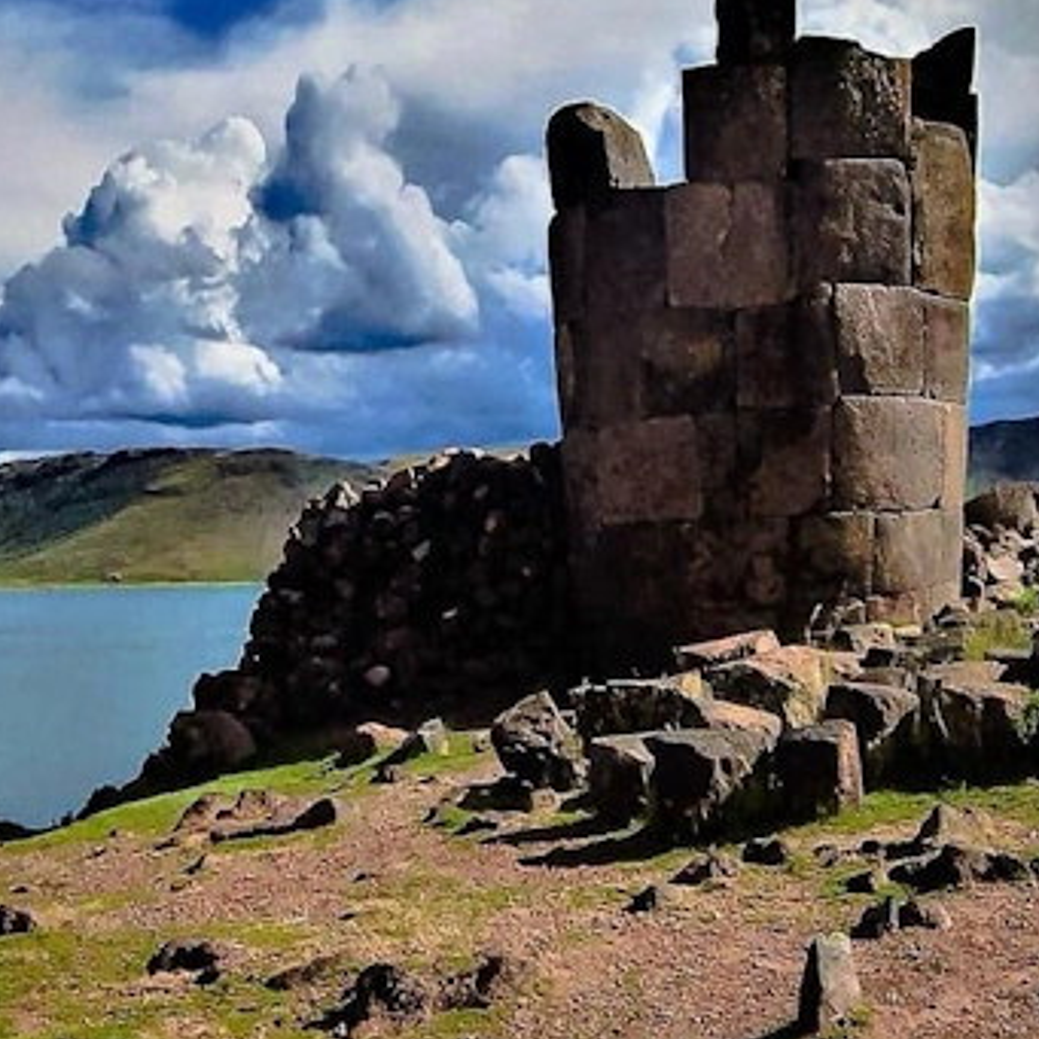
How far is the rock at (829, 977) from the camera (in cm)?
628.5
